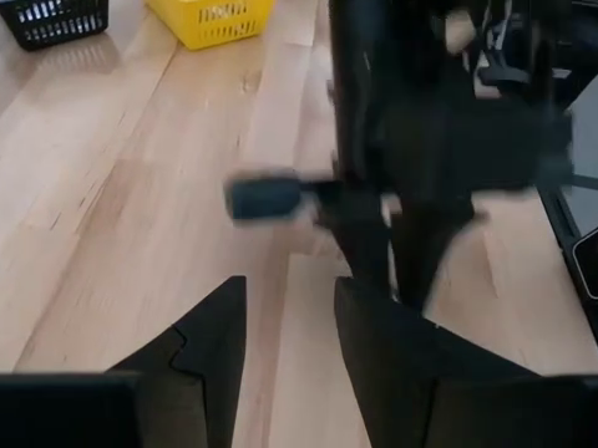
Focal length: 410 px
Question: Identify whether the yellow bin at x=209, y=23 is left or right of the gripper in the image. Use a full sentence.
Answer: To grasp the yellow bin at x=209, y=23, the jaws have to slide left.

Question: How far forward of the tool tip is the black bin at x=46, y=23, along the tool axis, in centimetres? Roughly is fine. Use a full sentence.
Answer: The along-axis distance from the fingertips to the black bin at x=46, y=23 works out to 32 cm.

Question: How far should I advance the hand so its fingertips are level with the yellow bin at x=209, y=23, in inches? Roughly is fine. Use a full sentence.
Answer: Depth-wise, along the approach, the yellow bin at x=209, y=23 lies in front of the fingers by 13 in.

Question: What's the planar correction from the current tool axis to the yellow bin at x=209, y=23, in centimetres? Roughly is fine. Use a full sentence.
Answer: To line the gripper up with the yellow bin at x=209, y=23 in its own frame, it should move 6 cm to the left and 11 cm up.

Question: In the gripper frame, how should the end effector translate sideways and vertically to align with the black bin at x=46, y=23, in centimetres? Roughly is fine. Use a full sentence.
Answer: To center the black bin at x=46, y=23 on the tool axis, the gripper moves 21 cm to the left and 11 cm up.

